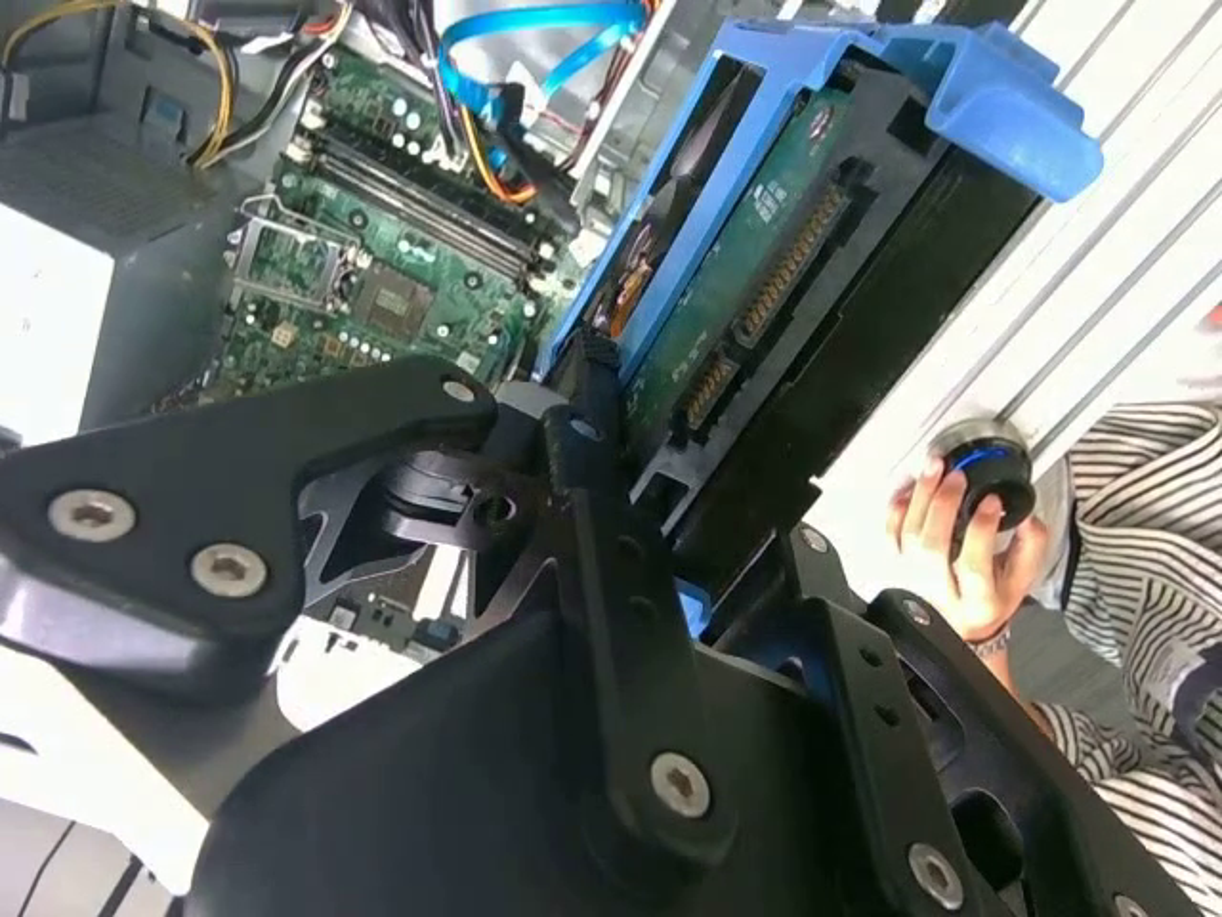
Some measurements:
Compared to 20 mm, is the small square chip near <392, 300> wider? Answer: Yes.
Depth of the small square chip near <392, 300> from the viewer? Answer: 470 mm.
